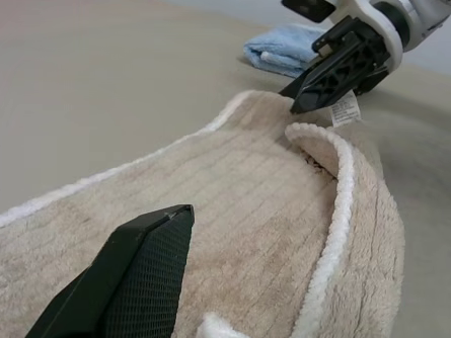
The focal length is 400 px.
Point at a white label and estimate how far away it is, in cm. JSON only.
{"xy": [346, 112], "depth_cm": 32.7}
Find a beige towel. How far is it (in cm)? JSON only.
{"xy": [291, 296], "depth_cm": 17.9}
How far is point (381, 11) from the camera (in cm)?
33.5
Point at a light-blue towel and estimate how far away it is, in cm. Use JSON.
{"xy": [282, 52], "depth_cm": 49.1}
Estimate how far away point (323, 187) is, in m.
0.27
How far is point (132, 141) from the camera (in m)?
0.29
